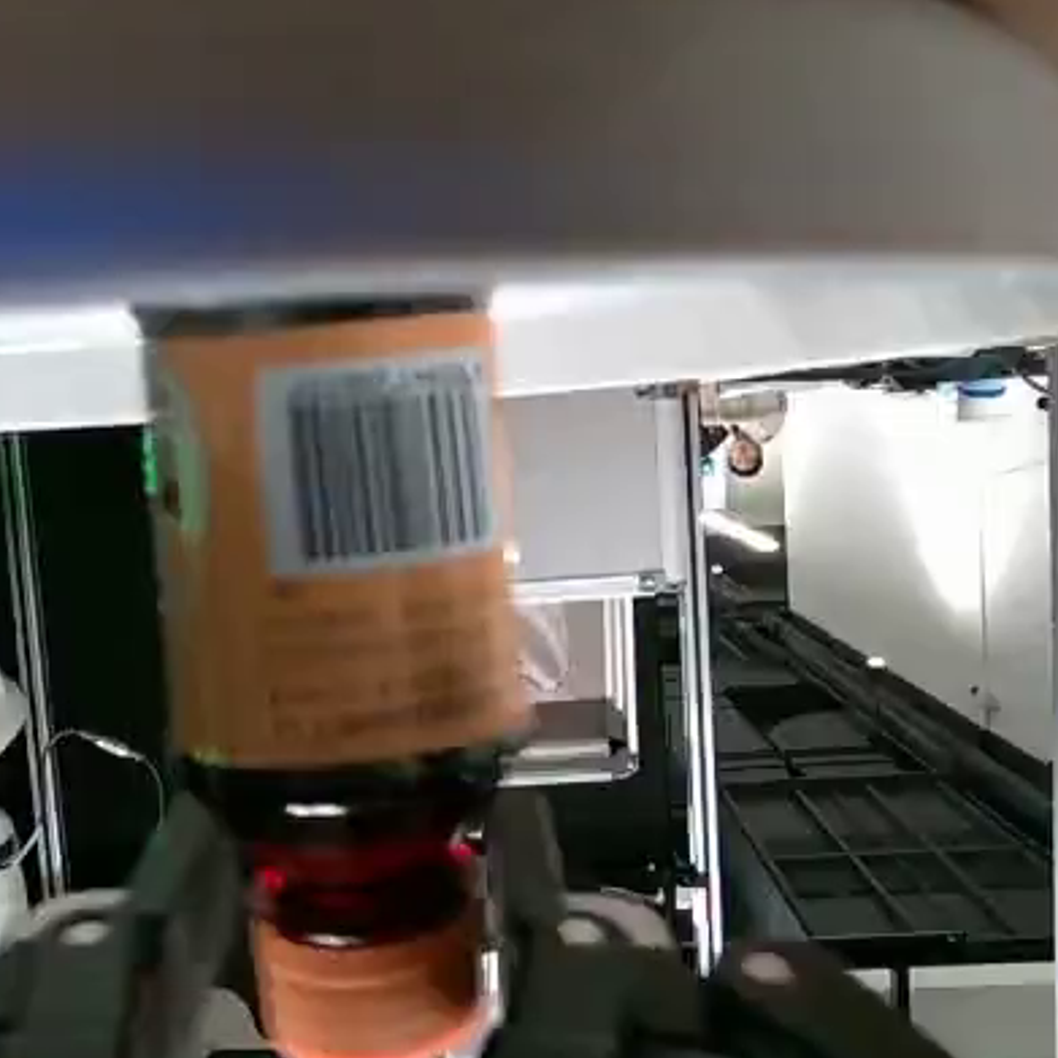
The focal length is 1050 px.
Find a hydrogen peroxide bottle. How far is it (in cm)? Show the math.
Position in the image: (342, 642)
Endpoints: (173, 701), (515, 670)
Apparent size = √((515 − 173)² + (701 − 670)²) = 343 px
Physical size ≈ 4.0 cm
Depth = focal length × physical size ÷ apparent size = 1050 × 4.0 ÷ 343 = 12.2 cm
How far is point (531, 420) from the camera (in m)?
0.52
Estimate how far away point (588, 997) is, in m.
0.10
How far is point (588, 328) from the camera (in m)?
0.20
